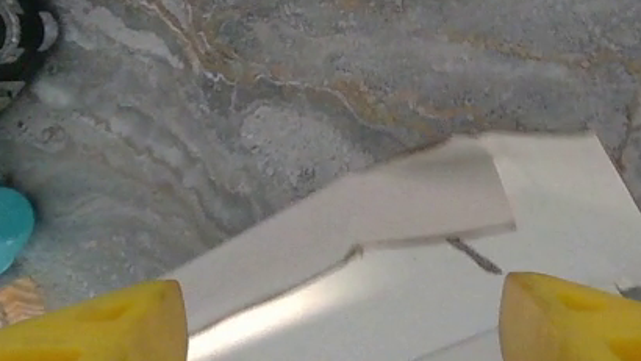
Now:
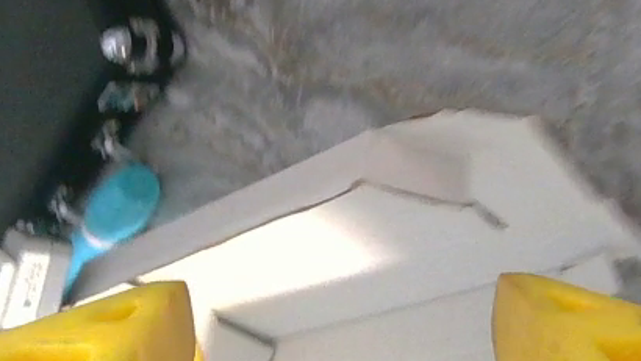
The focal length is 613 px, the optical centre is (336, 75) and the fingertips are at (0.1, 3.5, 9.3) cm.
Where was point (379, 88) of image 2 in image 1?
[351, 93]
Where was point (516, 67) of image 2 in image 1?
[550, 75]
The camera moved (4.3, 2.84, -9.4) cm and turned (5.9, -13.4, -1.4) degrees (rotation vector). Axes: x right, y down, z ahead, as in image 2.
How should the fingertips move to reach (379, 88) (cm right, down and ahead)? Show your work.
Match in image 1: (351, 93)
Lens distortion: small
Corrected for the turn = (351, 93) rotated by (-5.9, 13.4, 1.4) degrees = (498, 161)
Parallax in x = 498 − 379 = 119 px
Pixels from centre = 498 − 336 = 162 px
Depth = (focal length × move right − pixels from centre × move ahead) ÷ parallax = (613 × 4.3 − 162 × (-9.4)) ÷ 119 = (2635.9 − (-1522.8)) ÷ 119 = 4158.7 ÷ 119 = 34.9 cm
Right of the camera = (x − centre x) × depth ÷ focal length = (379 − 336) × 34.9 ÷ 613 = 2.4 cm
Down from the camera = (y − centre y) × depth ÷ focal length = (88 − 75) × 34.9 ÷ 613 = 0.7 cm
Offset = (right, down, depth) − fingertips = (2.4, 0.7, 34.9) − (0.1, 3.5, 9.3) = (2.3, -2.8, 25.6) cm
If I closed now, would that point be between the fingertips? no
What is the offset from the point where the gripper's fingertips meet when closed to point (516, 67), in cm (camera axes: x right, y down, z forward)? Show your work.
Match in image 1: (550, 75)
Lens distortion: small
Corrected for the turn = (550, 75) rotated by (-5.9, 13.4, 1.4) degrees = (730, 150)
Parallax in x = 730 − 516 = 214 px
Pixels from centre = 730 − 336 = 394 px
Depth = (focal length × move right − pixels from centre × move ahead) ÷ parallax = (613 × 4.3 − 394 × (-9.4)) ÷ 214 = (2635.9 − (-3703.6)) ÷ 214 = 6339.5 ÷ 214 = 29.6 cm
Right of the camera = (x − centre x) × depth ÷ focal length = (516 − 336) × 29.6 ÷ 613 = 8.7 cm
Down from the camera = (y − centre y) × depth ÷ focal length = (67 − 75) × 29.6 ÷ 613 = -0.4 cm
Offset = (right, down, depth) − fingertips = (8.7, -0.4, 29.6) − (0.1, 3.5, 9.3) = (8.6, -3.9, 20.3) cm
If I closed now, would that point be between the fingertips? no
